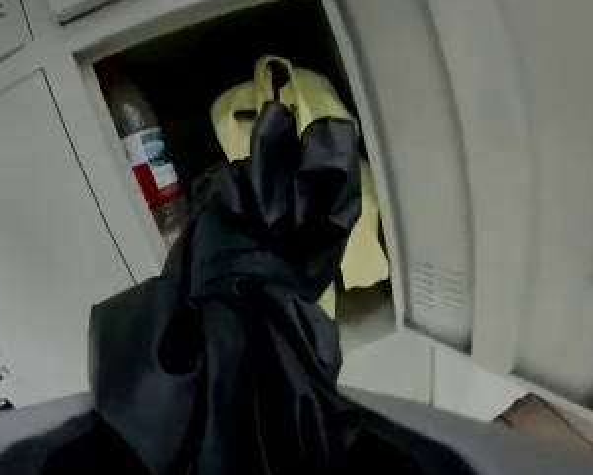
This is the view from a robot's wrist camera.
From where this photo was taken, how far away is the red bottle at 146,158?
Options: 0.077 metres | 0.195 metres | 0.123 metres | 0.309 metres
0.309 metres
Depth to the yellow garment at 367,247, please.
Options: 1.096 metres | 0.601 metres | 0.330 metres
0.330 metres
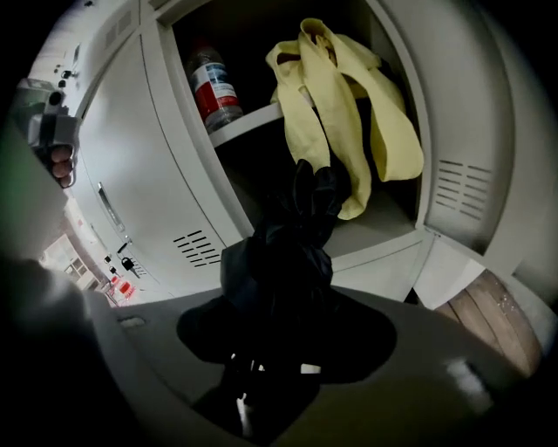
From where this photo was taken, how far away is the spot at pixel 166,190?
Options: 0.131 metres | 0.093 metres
0.131 metres
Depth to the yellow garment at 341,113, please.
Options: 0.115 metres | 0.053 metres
0.115 metres
